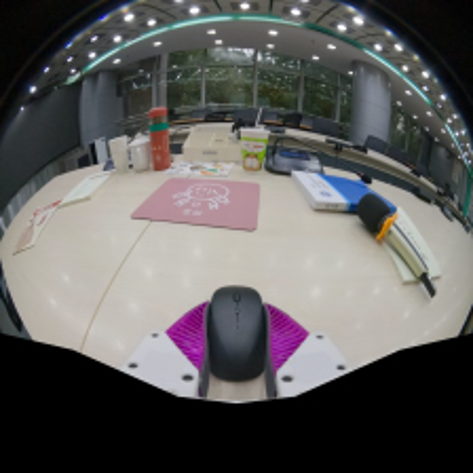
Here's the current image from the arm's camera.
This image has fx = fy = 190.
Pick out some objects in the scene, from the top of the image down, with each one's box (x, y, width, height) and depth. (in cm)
1. red bottle: [148, 108, 23, 63]; 46.0 cm
2. black electronic device: [205, 110, 23, 12]; 228.7 cm
3. green and white cup: [241, 129, 29, 42]; 47.0 cm
4. white cup: [108, 135, 21, 38]; 51.6 cm
5. white cup: [129, 135, 23, 36]; 51.6 cm
6. black electronic device: [266, 146, 57, 29]; 56.2 cm
7. blue and white book: [291, 171, 106, 42]; 40.3 cm
8. pink mouse pad: [131, 179, 129, 51]; 37.8 cm

